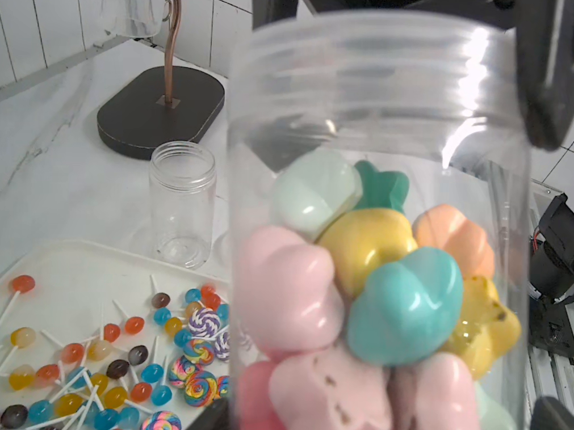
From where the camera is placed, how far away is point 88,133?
547 mm

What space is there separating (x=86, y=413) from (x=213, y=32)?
0.642m

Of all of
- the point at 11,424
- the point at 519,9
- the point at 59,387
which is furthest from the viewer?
the point at 59,387

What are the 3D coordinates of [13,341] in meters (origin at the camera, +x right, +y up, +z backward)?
(-0.200, -0.089, -0.354)

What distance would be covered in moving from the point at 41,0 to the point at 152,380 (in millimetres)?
520

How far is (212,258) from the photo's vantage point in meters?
0.451

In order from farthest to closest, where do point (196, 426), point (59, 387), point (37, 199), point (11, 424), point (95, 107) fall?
1. point (95, 107)
2. point (37, 199)
3. point (59, 387)
4. point (11, 424)
5. point (196, 426)

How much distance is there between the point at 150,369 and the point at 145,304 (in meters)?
0.065

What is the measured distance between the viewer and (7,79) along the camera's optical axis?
60.0 cm

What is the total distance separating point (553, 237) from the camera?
16.70 inches

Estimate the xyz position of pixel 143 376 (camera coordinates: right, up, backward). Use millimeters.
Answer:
(-108, -120, -348)

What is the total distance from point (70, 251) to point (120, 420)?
17.0cm

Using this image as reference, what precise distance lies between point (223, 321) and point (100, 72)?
44.1 centimetres

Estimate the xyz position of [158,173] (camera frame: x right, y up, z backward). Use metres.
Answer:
(-0.104, 0.034, -0.362)

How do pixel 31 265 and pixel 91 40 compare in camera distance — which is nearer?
pixel 31 265

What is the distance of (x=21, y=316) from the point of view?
37.5 cm

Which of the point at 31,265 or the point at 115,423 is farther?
the point at 31,265

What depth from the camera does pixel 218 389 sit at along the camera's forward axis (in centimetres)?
35.0

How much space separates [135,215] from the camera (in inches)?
18.50

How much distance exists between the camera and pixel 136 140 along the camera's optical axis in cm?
52.8

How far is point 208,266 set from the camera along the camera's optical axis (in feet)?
1.452

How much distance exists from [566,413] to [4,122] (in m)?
0.611

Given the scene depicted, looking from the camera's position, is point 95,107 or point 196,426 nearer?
point 196,426
